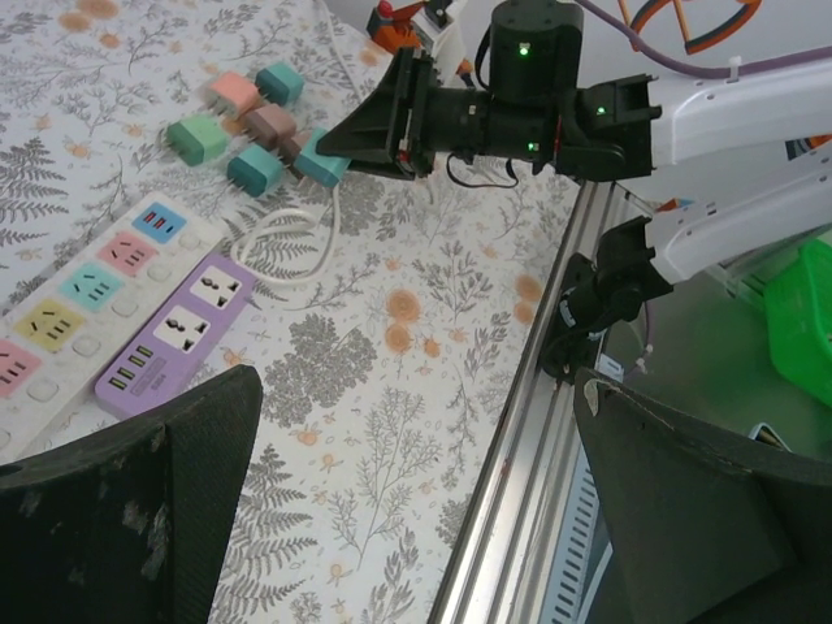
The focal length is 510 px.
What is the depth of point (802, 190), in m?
0.425
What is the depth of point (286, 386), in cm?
46.6
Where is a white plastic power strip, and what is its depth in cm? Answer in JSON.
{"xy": [61, 337], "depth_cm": 38.2}
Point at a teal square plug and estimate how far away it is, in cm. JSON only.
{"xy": [255, 169], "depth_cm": 53.0}
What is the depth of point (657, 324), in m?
0.712
